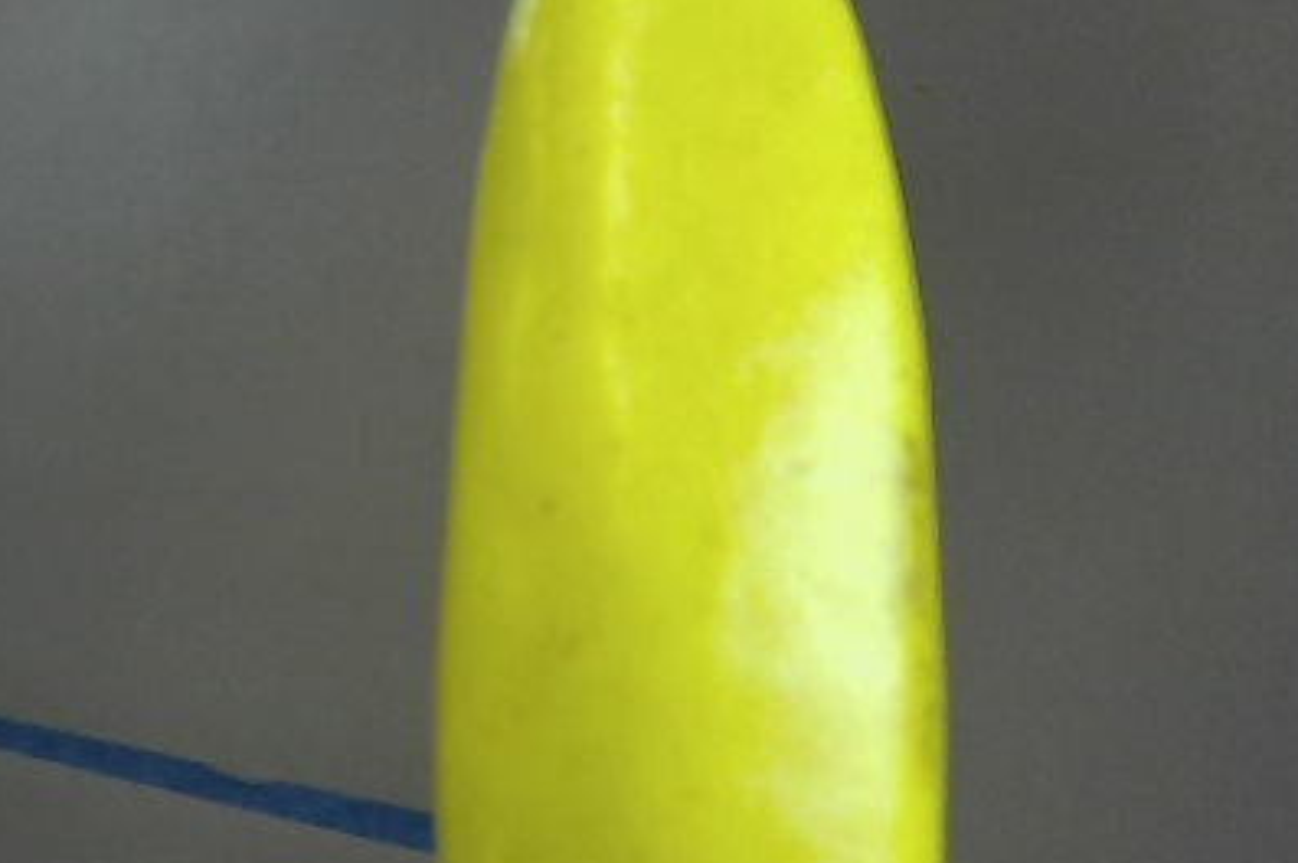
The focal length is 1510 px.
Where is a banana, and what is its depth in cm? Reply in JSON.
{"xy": [694, 671], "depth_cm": 9.4}
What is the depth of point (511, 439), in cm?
10.6
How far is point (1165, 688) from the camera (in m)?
0.324
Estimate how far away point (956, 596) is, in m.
0.351
